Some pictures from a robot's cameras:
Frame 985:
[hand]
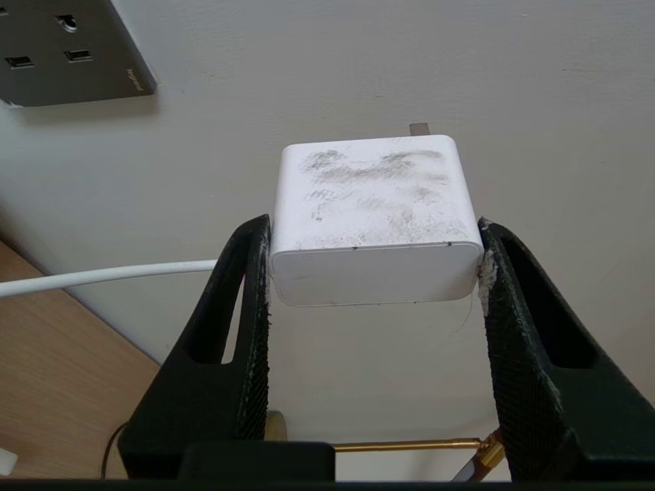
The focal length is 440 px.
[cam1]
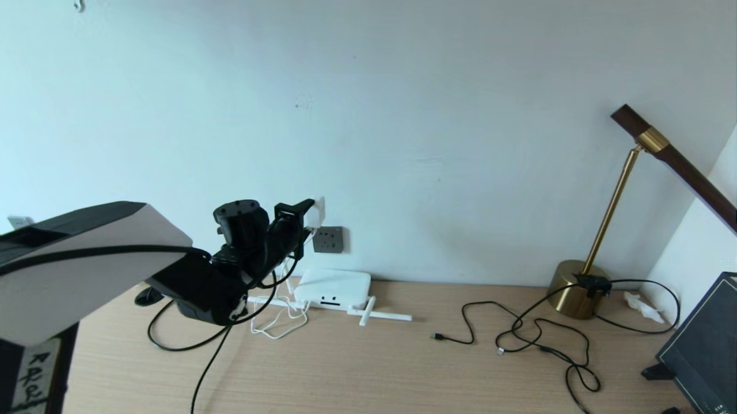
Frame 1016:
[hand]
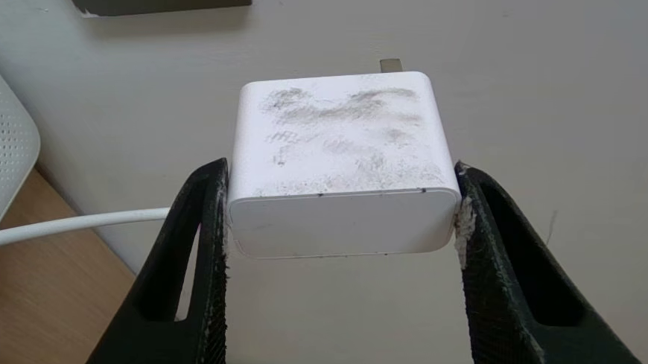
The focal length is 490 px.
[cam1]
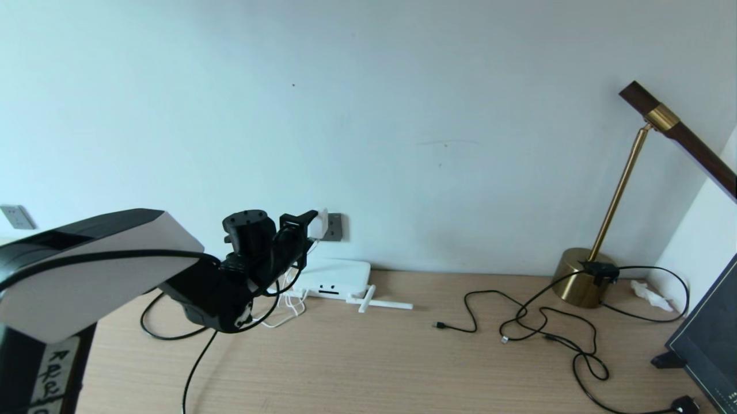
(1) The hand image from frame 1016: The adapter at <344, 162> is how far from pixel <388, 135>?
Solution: roughly 1.5 cm
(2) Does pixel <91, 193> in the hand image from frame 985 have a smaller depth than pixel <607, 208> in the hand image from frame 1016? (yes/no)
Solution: yes
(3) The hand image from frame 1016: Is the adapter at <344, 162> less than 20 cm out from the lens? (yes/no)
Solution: yes
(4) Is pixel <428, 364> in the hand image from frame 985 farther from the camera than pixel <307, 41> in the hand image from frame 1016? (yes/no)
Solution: yes
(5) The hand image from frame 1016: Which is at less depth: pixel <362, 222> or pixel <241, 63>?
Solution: pixel <362, 222>
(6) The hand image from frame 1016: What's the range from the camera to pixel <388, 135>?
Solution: roughly 12.8 cm
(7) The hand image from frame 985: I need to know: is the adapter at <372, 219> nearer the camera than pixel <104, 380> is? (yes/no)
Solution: yes
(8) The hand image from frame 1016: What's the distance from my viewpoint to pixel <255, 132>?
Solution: roughly 13.1 cm
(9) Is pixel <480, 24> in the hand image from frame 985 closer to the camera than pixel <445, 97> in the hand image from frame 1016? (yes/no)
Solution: yes
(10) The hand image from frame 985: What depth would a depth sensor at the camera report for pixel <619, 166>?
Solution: roughly 25.9 cm
